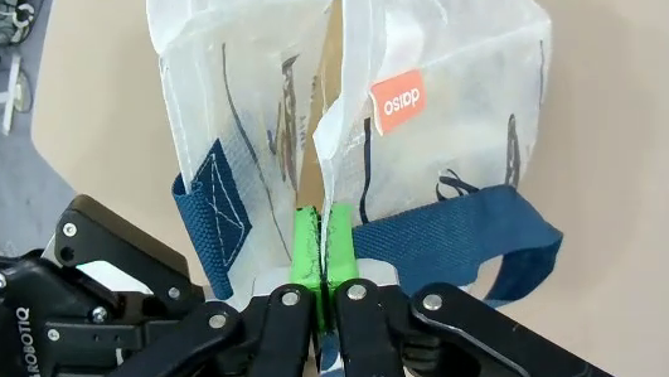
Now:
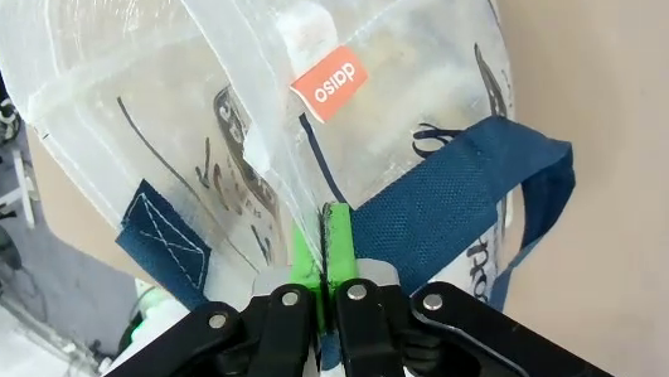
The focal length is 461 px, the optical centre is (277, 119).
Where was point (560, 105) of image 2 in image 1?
[565, 194]
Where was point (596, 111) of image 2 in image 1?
[595, 211]
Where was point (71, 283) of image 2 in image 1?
[23, 200]
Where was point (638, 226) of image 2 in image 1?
[594, 329]
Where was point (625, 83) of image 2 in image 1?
[629, 195]
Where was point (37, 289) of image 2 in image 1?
out of view
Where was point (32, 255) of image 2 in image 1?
out of view
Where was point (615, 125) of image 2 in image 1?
[607, 230]
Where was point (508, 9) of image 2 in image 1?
[550, 90]
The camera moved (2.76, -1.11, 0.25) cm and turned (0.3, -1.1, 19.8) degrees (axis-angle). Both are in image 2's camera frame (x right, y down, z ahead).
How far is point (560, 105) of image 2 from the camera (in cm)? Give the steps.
In image 1: (565, 194)
Lens distortion: too large to triangulate
Depth: about 32.7 cm
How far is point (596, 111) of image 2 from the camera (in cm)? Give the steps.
In image 1: (595, 211)
Lens distortion: too large to triangulate
Depth: about 31.5 cm
